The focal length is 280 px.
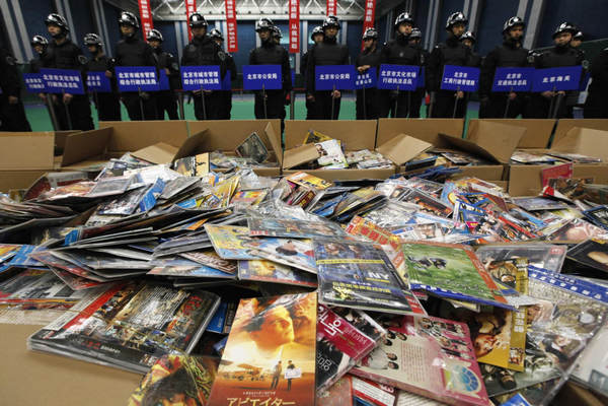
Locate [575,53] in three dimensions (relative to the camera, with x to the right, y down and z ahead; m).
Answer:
(2.99, -1.65, 3.14)

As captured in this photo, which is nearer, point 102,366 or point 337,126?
point 102,366

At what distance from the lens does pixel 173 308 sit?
79 centimetres

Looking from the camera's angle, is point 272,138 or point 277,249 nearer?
point 277,249

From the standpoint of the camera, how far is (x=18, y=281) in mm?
915

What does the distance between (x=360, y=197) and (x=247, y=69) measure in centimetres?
209

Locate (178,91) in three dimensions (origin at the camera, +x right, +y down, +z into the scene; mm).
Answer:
(-1606, -1424, 3656)

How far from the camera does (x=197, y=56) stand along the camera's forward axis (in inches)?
128

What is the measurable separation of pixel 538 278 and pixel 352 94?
32.3 ft

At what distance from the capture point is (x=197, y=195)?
1275 mm

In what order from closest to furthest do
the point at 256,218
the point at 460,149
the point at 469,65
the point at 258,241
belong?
the point at 258,241, the point at 256,218, the point at 460,149, the point at 469,65

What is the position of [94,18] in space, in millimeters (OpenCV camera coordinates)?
(-7050, -6196, 9602)

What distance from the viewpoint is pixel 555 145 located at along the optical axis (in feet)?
6.85

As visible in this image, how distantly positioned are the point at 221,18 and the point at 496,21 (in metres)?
10.5

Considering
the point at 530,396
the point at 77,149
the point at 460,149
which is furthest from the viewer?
the point at 460,149

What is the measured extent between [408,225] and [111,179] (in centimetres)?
137

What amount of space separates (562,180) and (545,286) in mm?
1101

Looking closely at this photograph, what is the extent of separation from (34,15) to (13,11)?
23.9 inches

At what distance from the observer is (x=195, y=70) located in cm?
276

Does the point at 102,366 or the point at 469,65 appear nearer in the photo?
the point at 102,366

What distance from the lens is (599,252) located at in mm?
967

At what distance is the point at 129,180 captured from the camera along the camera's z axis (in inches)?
50.9

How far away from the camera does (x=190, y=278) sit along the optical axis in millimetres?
807
